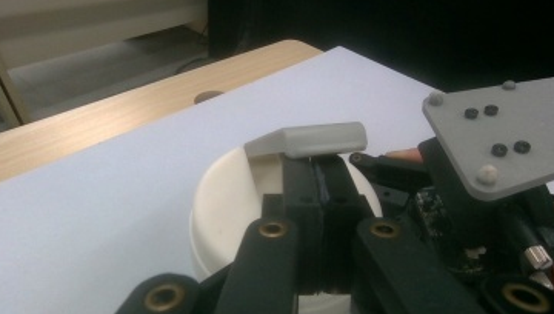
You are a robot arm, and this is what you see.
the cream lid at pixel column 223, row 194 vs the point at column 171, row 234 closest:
cream lid at pixel column 223, row 194
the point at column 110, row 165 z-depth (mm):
300
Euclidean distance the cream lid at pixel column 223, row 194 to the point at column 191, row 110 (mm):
272
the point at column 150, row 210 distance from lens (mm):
270
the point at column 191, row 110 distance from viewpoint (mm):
378
